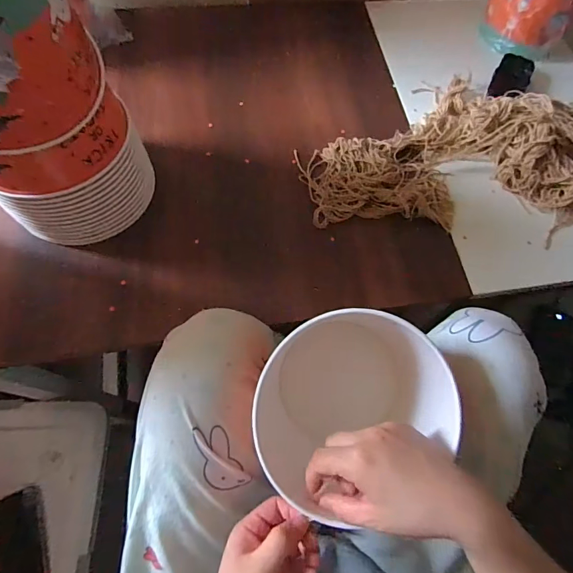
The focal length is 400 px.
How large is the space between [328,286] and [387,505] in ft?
0.83

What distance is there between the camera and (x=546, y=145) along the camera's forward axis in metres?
0.49

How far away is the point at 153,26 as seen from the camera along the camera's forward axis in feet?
2.19

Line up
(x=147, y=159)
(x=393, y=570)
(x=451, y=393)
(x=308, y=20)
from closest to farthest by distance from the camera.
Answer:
(x=451, y=393)
(x=393, y=570)
(x=147, y=159)
(x=308, y=20)

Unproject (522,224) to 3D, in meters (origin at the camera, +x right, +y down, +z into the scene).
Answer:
(0.318, -0.085, 0.511)

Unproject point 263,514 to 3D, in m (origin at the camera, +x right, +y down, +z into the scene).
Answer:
(-0.018, 0.191, 0.353)

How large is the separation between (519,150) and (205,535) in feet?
1.86

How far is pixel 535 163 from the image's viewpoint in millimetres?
503

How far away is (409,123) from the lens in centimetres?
57.0

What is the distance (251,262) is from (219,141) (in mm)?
197

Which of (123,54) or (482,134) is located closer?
(482,134)

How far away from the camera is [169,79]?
1.972 ft

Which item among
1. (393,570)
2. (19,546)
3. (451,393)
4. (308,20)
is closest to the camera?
(451,393)

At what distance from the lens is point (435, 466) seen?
280mm

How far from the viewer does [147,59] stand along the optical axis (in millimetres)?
617

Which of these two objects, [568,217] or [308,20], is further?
[308,20]

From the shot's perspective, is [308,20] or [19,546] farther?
[19,546]

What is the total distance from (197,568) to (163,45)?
27.88 inches

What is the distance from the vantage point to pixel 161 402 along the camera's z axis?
13.63 inches

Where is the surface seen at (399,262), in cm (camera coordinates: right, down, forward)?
(14.4, -3.2, 49.3)

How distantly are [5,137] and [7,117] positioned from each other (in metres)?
0.02

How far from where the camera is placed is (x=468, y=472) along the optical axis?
13.65 inches

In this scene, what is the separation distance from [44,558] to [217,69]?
0.87 meters
